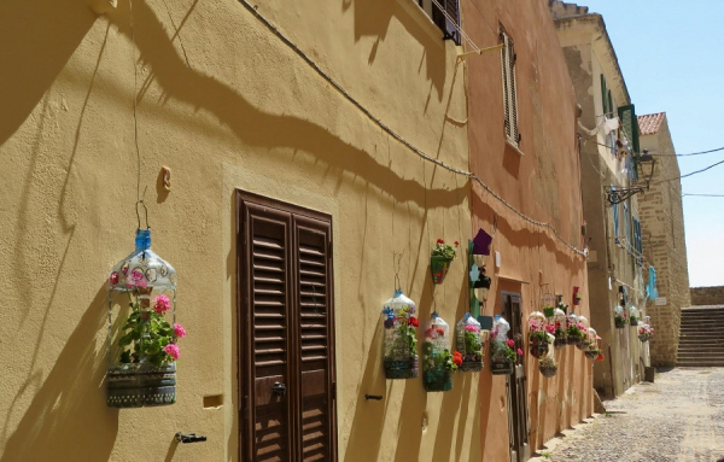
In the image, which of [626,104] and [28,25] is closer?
[28,25]

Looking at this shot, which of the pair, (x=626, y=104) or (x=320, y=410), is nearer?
(x=320, y=410)

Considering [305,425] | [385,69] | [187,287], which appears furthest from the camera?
[385,69]

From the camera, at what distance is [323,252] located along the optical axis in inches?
217

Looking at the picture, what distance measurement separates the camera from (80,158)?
3469mm

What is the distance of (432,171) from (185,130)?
3.90 m

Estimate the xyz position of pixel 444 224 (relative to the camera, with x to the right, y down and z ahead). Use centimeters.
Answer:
(78, -6, 800)

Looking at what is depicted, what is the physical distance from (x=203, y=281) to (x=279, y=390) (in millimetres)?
941

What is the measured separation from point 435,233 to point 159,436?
4304 millimetres

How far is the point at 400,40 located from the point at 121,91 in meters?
3.77

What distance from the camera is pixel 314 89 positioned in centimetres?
555

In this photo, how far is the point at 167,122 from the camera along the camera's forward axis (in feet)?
13.3

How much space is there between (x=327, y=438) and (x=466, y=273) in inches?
142

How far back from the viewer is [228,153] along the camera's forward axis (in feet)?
14.9

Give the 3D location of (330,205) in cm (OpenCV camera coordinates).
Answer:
(-21, -17, 566)

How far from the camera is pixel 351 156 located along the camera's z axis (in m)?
6.07

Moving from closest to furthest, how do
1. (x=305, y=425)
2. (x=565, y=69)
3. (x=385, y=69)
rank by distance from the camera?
(x=305, y=425) < (x=385, y=69) < (x=565, y=69)

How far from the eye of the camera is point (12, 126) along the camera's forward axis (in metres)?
3.13

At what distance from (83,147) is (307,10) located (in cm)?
247

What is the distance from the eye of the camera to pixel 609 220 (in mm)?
20750

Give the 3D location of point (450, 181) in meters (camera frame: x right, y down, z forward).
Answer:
(0.87, -0.49, 8.28)

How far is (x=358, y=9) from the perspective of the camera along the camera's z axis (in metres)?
6.33
